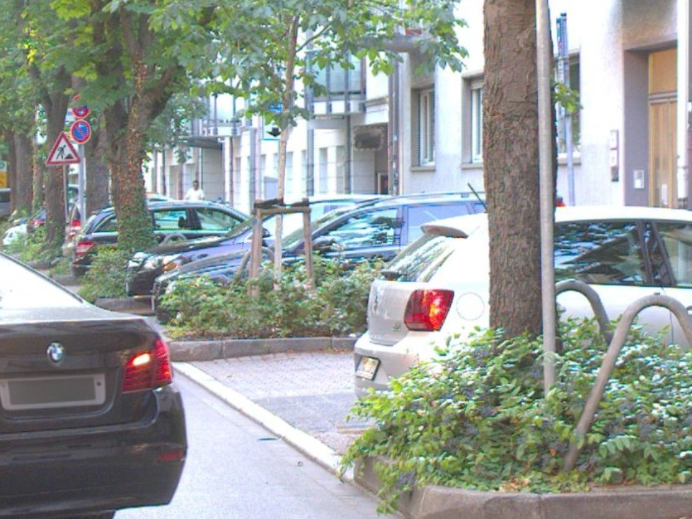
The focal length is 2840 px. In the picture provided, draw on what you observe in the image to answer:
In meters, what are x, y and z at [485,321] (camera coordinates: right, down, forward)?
(0.80, 0.35, 16.47)

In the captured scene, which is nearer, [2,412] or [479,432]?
[2,412]

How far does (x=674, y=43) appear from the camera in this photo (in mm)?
35587

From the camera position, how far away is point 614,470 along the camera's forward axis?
44.4 feet

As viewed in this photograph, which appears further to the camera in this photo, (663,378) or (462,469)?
(663,378)

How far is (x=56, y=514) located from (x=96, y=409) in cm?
43

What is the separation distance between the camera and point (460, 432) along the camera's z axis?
551 inches

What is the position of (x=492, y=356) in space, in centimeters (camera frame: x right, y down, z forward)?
(74, 49, 1439)

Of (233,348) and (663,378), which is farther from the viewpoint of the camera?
(233,348)

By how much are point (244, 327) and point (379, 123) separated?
31333mm

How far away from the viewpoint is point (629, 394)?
14.2 m

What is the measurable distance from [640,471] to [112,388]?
3.37m

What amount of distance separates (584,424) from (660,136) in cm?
2299

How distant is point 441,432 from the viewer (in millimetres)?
14184

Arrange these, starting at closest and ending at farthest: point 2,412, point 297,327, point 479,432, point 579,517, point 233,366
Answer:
point 2,412 → point 579,517 → point 479,432 → point 233,366 → point 297,327

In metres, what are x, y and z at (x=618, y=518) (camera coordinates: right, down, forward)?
(1.25, 1.18, 13.10)

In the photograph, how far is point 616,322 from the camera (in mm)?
16543

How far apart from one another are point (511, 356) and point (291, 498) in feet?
4.72

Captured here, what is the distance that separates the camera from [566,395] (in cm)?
1414

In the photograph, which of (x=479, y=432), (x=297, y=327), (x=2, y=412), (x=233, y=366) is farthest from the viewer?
(x=297, y=327)

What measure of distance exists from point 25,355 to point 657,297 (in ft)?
21.2

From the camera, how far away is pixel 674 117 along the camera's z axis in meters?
36.7

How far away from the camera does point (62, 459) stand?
10953 mm
